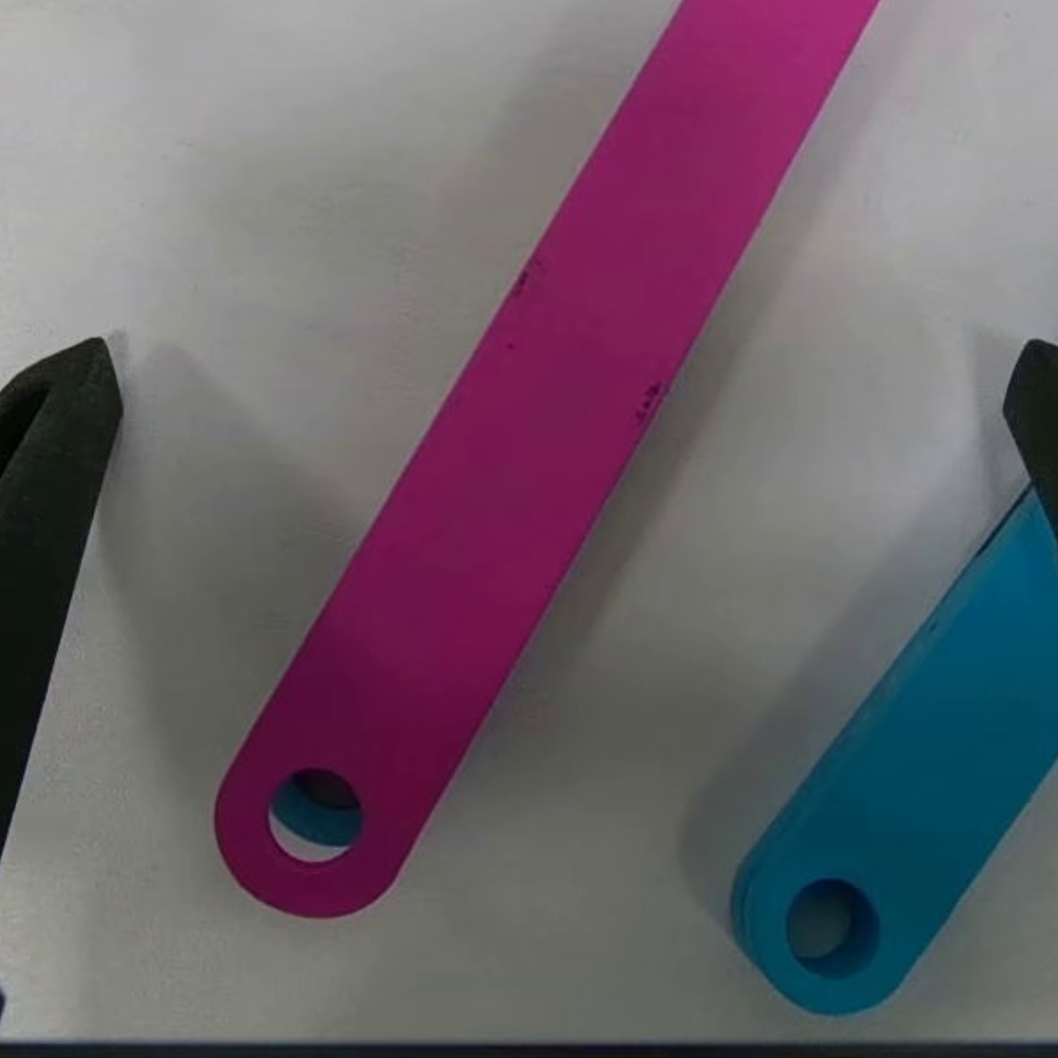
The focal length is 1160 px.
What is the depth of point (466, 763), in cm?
12.6
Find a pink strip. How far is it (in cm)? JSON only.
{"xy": [448, 582], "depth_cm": 11.8}
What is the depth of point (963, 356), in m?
0.138
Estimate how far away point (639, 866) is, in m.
0.126
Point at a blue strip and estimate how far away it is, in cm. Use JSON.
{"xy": [897, 816], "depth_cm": 12.1}
